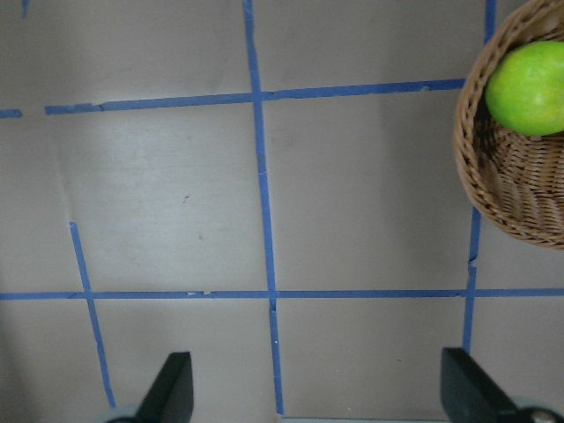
Operator: Find the basket. Give the pixel, then the depth in cm. If something is missing from the image, reply 'NOT_FOUND'.
Robot: (519,194), 42.0 cm
Operator: Can you tell if the green apple is more than 80 cm away from the camera? (yes/no)
If something is missing from the image, reply 'NOT_FOUND'.
Robot: No
Operator: Taking point (236,20) as the closer one, how much farther is point (450,298)? (in cm)
Robot: 6.9 cm
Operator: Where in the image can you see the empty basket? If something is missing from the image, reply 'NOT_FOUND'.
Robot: NOT_FOUND
